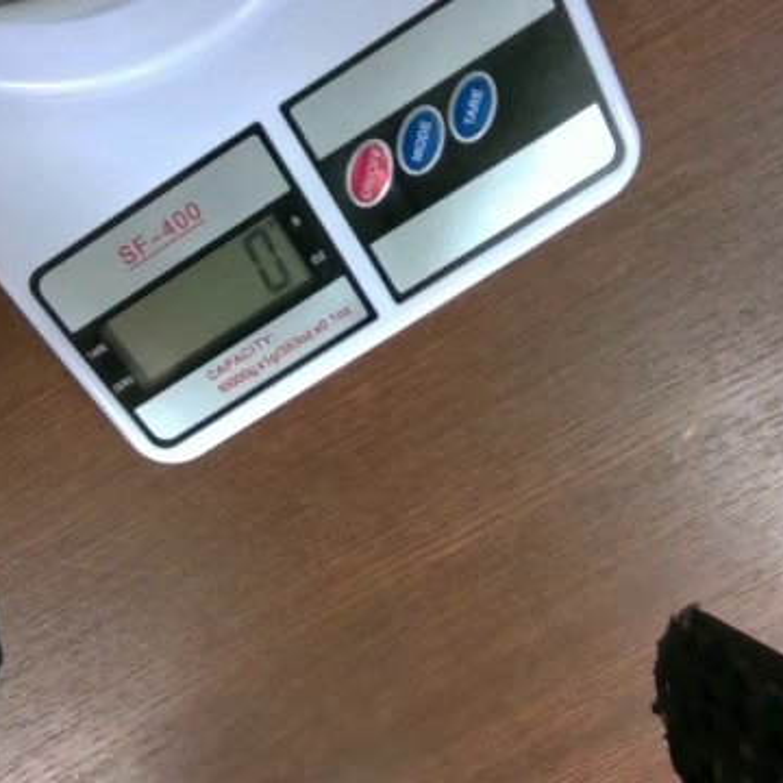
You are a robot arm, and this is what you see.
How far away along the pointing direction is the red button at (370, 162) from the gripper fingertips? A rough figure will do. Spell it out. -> one hundred seven millimetres
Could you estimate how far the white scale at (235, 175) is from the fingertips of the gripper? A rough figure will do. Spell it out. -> one hundred fourteen millimetres
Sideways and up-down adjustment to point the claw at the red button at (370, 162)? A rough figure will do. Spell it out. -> right: eight millimetres, up: forty-seven millimetres
